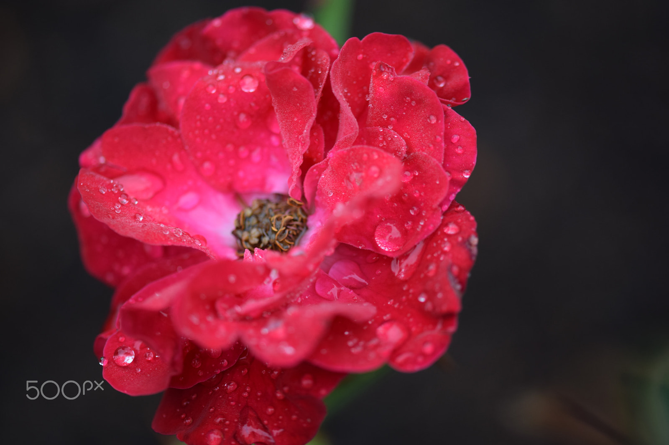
estimated depth of the ruffled petal at pixel 261,311 ... 9.7 centimeters
nearer the camera, the large water droplet at pixel 141,184 or the crimson petal at pixel 413,304 ... The crimson petal
pixel 261,106 camera range ... 12.1 centimeters
sensor-to-pixel 207,364 distance ... 11.0 centimeters
pixel 132,150 camera depth ... 12.1 centimeters
pixel 357,259 distance from viewpoint ... 11.5 centimeters
